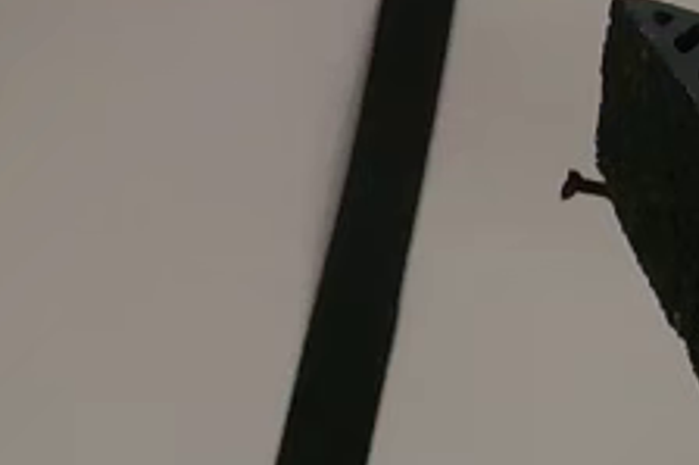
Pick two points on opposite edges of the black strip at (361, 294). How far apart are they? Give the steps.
Actual size ≈ 2.2 cm
Edges: (320, 285), (396, 302)
Apparent size = √((396 - 320)² + (302 - 285)²) = 78 px
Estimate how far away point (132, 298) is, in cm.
32.8
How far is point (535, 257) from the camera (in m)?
0.354
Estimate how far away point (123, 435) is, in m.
0.314
